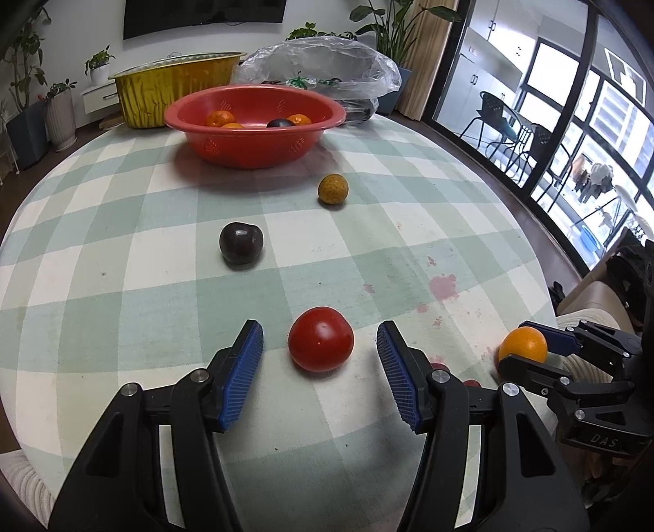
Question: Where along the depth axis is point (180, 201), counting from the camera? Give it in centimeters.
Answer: About 18.8 centimeters from the camera.

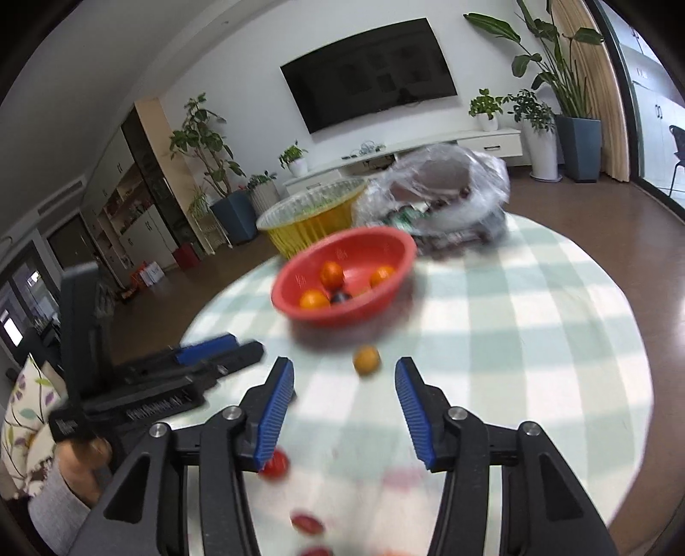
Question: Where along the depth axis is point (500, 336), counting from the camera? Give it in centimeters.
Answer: About 22.7 centimeters from the camera.

